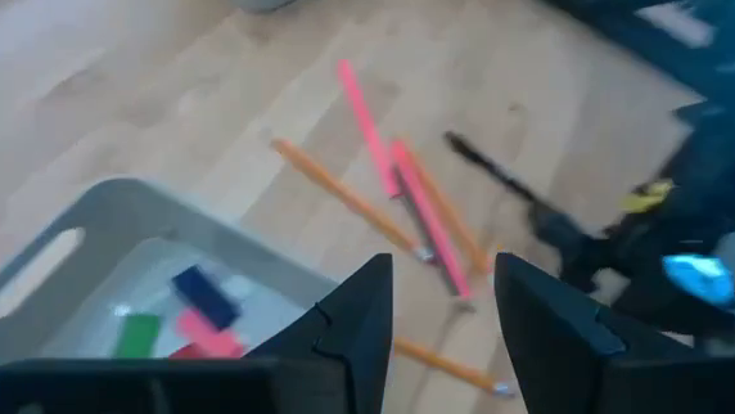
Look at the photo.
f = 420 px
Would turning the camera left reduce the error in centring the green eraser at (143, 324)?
Yes.

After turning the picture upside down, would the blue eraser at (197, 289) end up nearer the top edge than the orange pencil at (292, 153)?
Yes.

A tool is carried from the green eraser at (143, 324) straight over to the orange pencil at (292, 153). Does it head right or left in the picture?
Right.

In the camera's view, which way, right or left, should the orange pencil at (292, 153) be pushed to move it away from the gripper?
Left.

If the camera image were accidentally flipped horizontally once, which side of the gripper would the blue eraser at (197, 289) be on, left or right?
Right.

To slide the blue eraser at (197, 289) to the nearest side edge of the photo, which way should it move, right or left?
Left.

